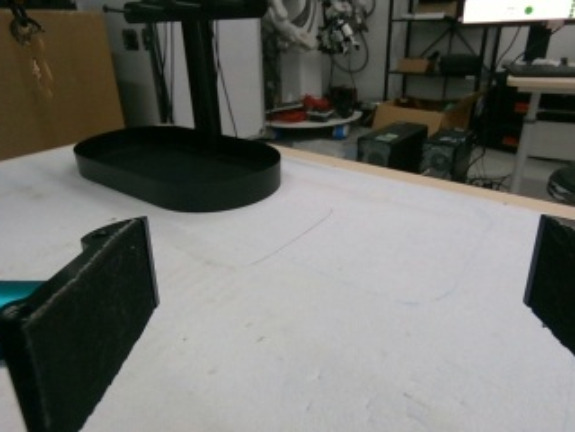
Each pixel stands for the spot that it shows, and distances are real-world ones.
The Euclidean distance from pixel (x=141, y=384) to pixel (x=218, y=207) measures twenty-one centimetres.
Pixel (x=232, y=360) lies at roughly twenty-one centimetres from the camera.
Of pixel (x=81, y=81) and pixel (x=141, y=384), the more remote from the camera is pixel (x=81, y=81).
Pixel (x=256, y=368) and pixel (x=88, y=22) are two hundred twenty-six centimetres apart.
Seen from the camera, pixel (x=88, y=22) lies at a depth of one hundred ninety-six centimetres.
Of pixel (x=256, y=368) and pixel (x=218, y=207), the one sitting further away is pixel (x=218, y=207).
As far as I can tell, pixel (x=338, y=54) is three hundred fifty-four centimetres from the camera.
